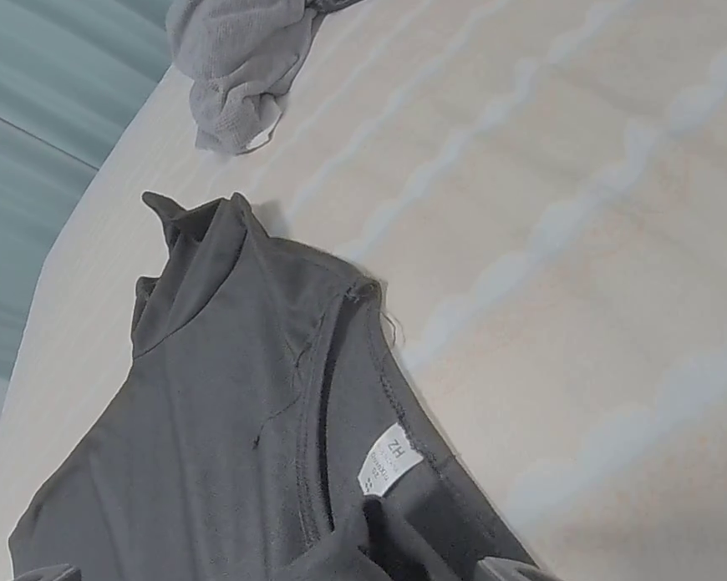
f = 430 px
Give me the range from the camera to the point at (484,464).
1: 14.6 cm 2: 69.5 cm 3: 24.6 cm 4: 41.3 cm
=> 1
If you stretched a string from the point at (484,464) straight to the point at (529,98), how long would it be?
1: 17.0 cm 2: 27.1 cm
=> 1
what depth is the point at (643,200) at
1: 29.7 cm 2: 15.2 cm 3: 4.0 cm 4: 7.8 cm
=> 2
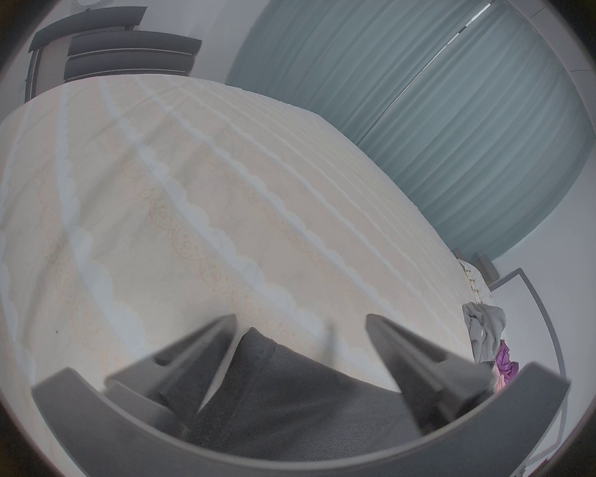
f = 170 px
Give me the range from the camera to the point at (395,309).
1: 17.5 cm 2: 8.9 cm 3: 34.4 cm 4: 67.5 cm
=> 1
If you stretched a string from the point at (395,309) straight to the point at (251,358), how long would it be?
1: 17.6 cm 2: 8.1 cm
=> 1
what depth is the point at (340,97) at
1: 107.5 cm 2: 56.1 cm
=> 1
